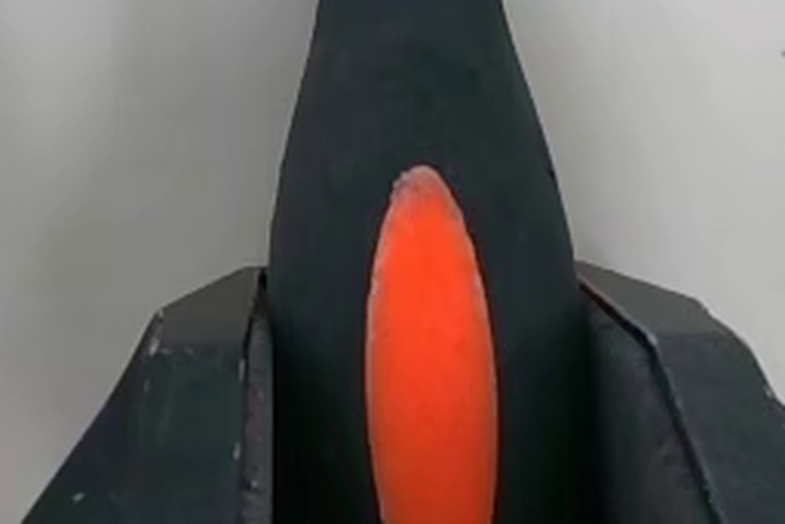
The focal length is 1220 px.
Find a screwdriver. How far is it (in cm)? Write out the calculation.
Pixel: (430, 399)
Opposite edges: (281, 197), (557, 191)
Apparent size = √((557 - 281)² + (197 - 191)²) = 276 px
True size ≈ 1.9 cm
Depth = focal length × true size / apparent size = 1220 × 1.9 / 276 = 8.4 cm
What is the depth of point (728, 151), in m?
0.11
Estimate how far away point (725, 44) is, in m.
0.11
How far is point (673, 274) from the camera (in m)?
0.10
